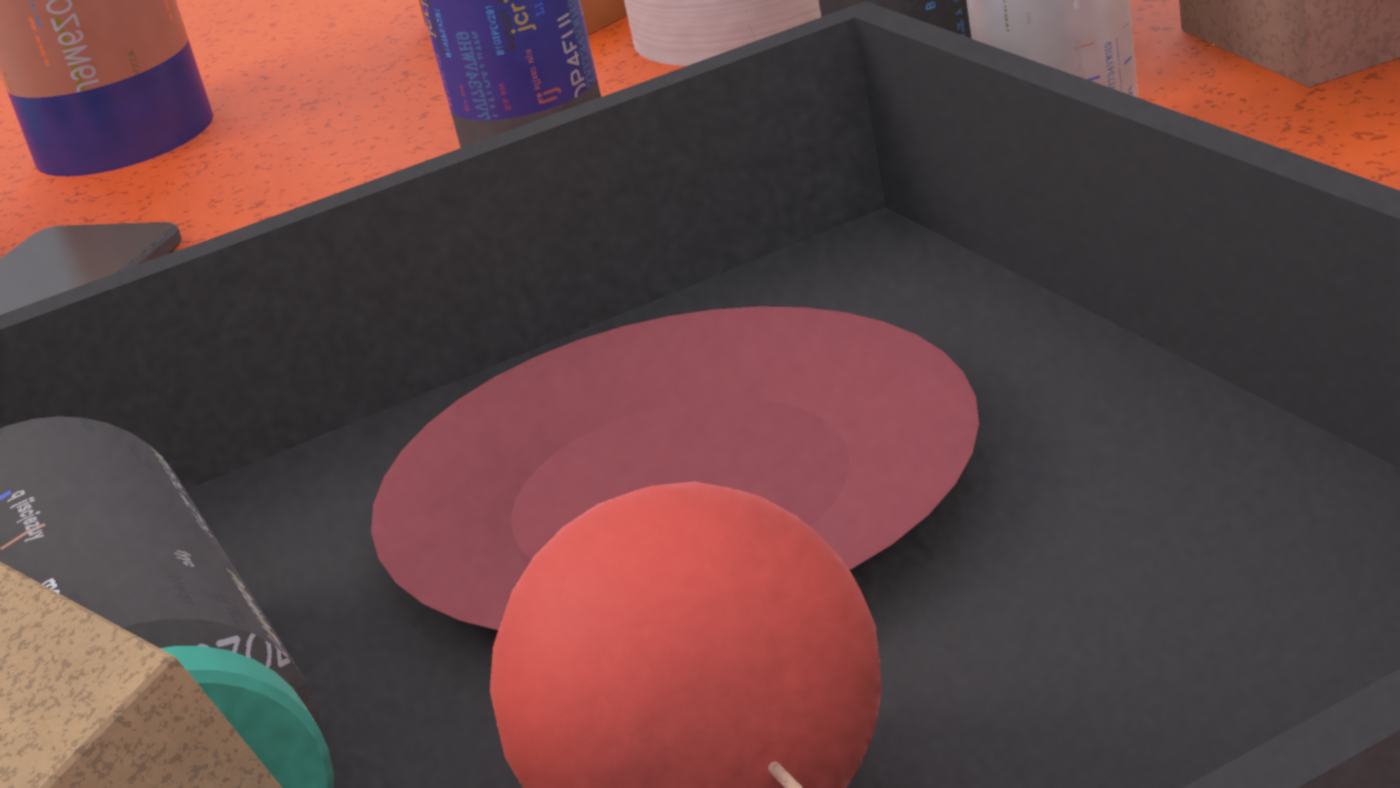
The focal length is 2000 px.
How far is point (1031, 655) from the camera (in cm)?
47.7
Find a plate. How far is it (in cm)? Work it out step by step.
Location: (672, 416)
Edge pixels: (373, 508), (976, 405)
Apparent span = sqrt((976 - 373)^2 + (508 - 405)^2) = 612 px
Actual span ≈ 17.3 cm
Depth = focal length * actual span / apparent span = 2000 * 17.3 / 612 = 56.5 cm
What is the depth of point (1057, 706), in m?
0.459
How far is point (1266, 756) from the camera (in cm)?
32.5
